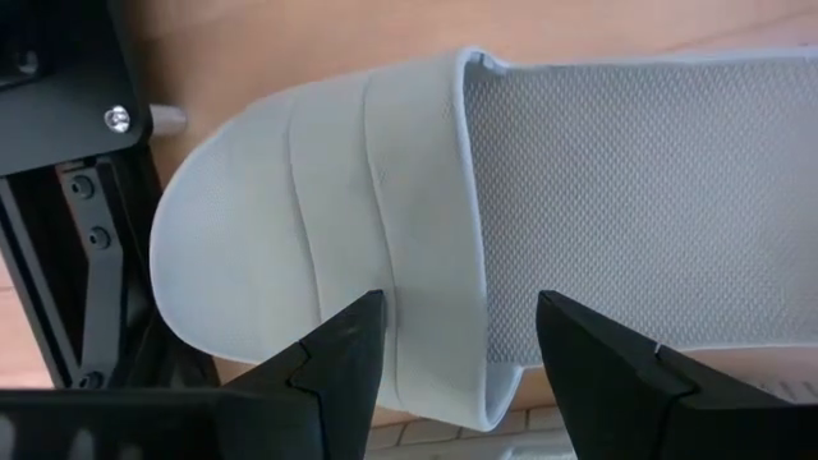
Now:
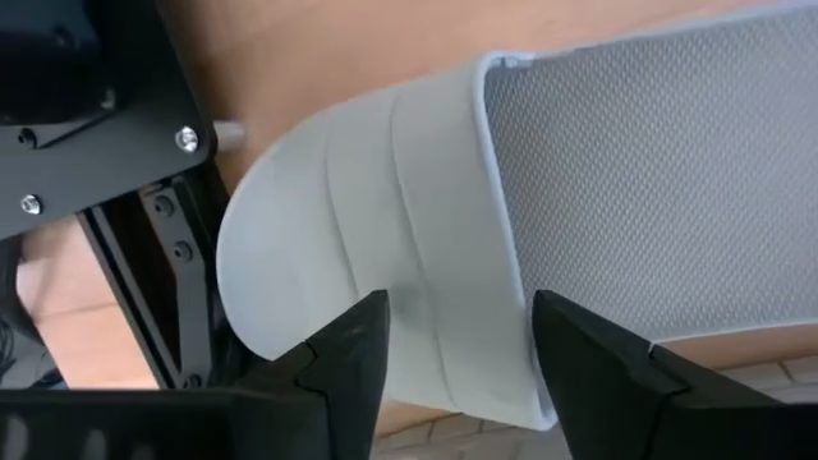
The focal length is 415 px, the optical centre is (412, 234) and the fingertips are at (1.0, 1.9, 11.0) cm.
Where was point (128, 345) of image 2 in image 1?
[23, 336]
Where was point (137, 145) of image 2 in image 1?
[58, 117]
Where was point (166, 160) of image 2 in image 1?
[92, 138]
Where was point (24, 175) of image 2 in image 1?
out of view
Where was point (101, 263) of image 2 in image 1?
[1, 244]
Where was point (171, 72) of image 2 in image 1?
[107, 43]
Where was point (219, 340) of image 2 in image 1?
[129, 337]
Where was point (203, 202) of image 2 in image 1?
[130, 187]
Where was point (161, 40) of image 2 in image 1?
[98, 8]
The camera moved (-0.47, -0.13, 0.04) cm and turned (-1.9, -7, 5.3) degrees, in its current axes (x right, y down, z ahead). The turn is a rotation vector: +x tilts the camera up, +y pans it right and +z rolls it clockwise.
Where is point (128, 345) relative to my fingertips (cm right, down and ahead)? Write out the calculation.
Same point in image 1: (23, 336)
Lens distortion: small
With the camera's turn undone = (23, 336) rotated by (1.9, 7, -5.3) degrees = (120, 342)
Disparity in x = 120 - 128 = -8 px, too small to triangulate
Depth ~ 25.0 cm
Right of the camera ~ -17.4 cm
Down from the camera ~ 6.8 cm
From the fingertips = (right, down, depth) - fingertips = (-17.4, 6.8, 25.0) - (1.0, 1.9, 11.0) = (-18.4, 4.9, 14.0) cm
Between the fingers? no
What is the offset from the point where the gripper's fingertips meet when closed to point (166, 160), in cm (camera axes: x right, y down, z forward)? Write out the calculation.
Same point in image 1: (92, 138)
Lens distortion: small
With the camera's turn undone = (92, 138) rotated by (1.9, 7, -5.3) degrees = (157, 157)
Disparity in x = 157 - 166 = -9 px, too small to triangulate
Depth ~ 17.1 cm
Right of the camera ~ -10.3 cm
Down from the camera ~ -3.1 cm
From the fingertips = (right, down, depth) - fingertips = (-10.3, -3.1, 17.1) - (1.0, 1.9, 11.0) = (-11.3, -5.0, 6.1) cm
Between the fingers? no
